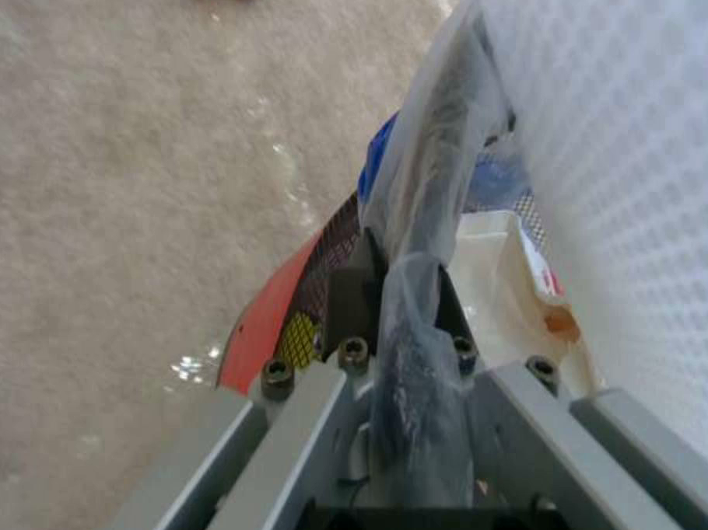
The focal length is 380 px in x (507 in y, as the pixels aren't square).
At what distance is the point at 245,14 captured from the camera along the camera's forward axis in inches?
21.49

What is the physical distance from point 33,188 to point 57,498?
0.696 feet

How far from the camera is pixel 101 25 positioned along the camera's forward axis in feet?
1.41

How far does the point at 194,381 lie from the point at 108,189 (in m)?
0.17

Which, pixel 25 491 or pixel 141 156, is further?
pixel 141 156

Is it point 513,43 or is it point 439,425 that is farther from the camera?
point 513,43

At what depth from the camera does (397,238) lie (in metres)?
0.12

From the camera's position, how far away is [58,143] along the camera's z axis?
0.37m

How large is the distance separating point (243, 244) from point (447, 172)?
0.37 metres

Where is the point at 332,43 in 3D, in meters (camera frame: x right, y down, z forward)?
(-0.036, -0.275, 0.625)

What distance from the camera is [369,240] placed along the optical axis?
0.13 meters

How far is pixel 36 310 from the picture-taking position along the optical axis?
328 millimetres

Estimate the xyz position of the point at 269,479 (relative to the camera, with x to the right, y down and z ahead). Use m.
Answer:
(-0.014, 0.027, 0.063)

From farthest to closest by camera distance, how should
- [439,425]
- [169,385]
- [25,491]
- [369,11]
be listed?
[369,11] > [169,385] > [25,491] > [439,425]

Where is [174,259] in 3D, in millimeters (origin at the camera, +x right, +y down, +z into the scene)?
(-191, -4, 401)

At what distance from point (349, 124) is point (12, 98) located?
40.2 cm

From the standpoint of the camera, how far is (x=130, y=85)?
42.8cm

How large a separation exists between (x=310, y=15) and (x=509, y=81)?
0.57 meters

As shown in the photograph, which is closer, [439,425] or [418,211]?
[439,425]

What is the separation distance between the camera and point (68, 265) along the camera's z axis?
35.0 centimetres

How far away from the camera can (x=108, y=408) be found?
1.104 feet

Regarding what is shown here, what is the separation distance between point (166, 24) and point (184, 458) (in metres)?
0.52

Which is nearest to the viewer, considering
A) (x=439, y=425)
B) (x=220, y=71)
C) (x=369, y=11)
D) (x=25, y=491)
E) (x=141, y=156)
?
(x=439, y=425)
